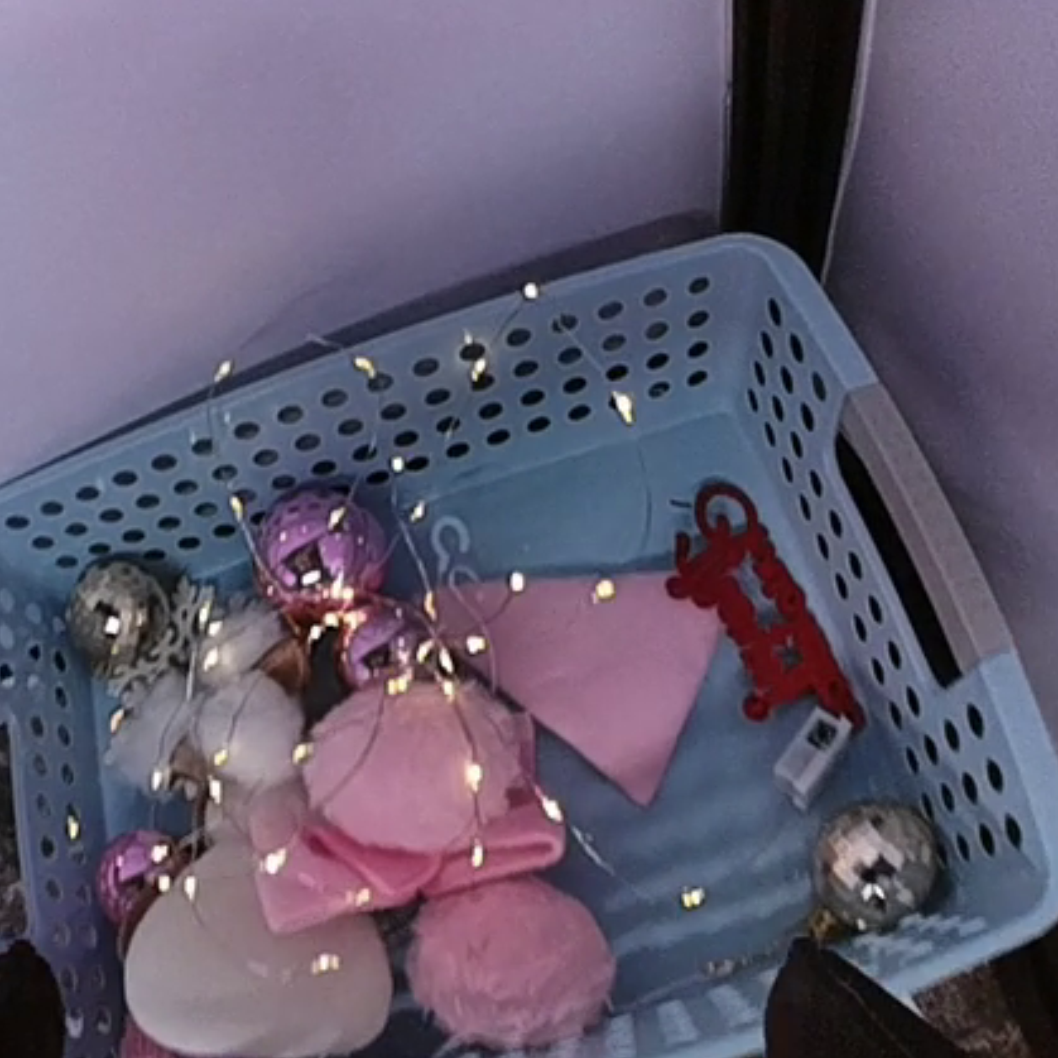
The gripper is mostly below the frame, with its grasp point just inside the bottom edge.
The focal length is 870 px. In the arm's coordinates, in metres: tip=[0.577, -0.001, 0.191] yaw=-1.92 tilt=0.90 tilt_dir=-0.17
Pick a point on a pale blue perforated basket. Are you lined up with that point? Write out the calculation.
Pale blue perforated basket: pixel (746, 377)
Where the gripper would land, going straight down: (529, 979)
Gap right in the image ~ 0.086 m
Gap up in the image ~ 0.187 m
Image right, in the arm's axes = (cos(yaw), sin(yaw)) = (cos(-1.92), sin(-1.92)) = (-0.342, -0.940)
Image up, in the arm's axes = (-sin(yaw), cos(yaw)) = (0.940, -0.342)
Move = gap right * image right + gap up * image up = 0.086 * (-0.342, -0.940) + 0.187 * (0.940, -0.342) = (0.146, -0.145) m
Target = tip + move = (0.577, -0.001) + (0.146, -0.145) = (0.723, -0.146) m
Length of the move = sqrt(0.146**2 + (-0.145)**2) = 0.206 m
Lined up (within 0.02 m)? 0.206 >= 0.02, so no
